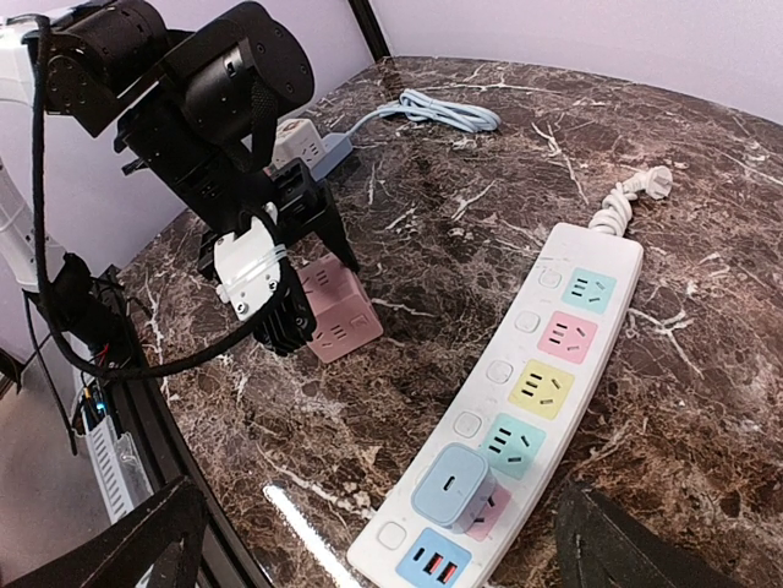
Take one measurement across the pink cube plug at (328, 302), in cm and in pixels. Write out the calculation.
Physical size ≈ 8.0 cm
Edges: (308, 265), (353, 349)
Size in the image = √((353 − 308)² + (349 − 265)²) = 95 px
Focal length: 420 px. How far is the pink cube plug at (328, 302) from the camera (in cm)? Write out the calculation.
Depth = focal length × physical size ÷ size in the image = 420 × 8.0 ÷ 95 = 35.4 cm
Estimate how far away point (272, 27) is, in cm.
19.2
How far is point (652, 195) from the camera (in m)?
0.328
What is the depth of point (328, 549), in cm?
25.6
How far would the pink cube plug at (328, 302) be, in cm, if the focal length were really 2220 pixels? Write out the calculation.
Depth = focal length × physical size ÷ size in the image = 2220 × 8.0 ÷ 95 = 186.9 cm
